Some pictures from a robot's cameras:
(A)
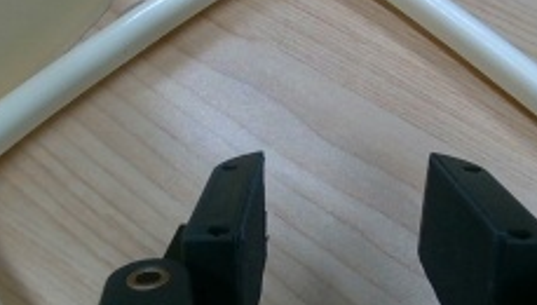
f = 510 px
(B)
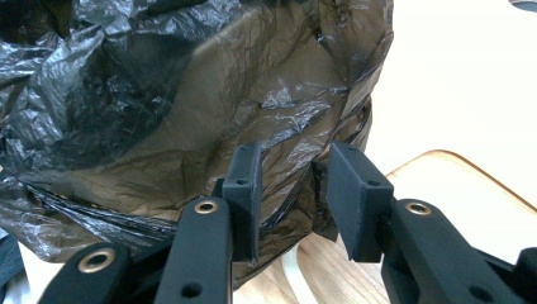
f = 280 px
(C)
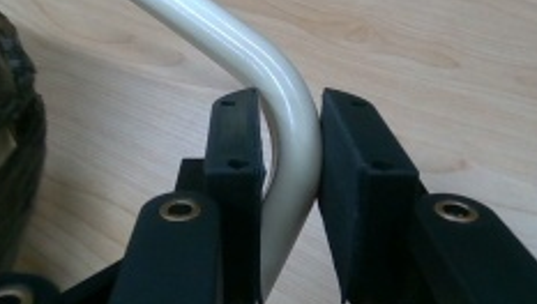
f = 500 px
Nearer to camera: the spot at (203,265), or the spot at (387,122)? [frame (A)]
Pretty sure it's the spot at (203,265).
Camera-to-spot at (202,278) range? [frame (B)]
4.9 cm or so.
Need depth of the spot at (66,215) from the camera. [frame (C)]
It's roughly 25.6 cm from the lens.
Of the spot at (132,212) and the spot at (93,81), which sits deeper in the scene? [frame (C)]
The spot at (93,81), it's more distant.
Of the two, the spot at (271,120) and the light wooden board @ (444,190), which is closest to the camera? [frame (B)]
The spot at (271,120), I think.
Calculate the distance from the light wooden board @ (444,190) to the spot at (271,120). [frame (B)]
Around 16.1 cm, point to point.
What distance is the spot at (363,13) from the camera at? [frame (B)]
It's 9.7 cm away.
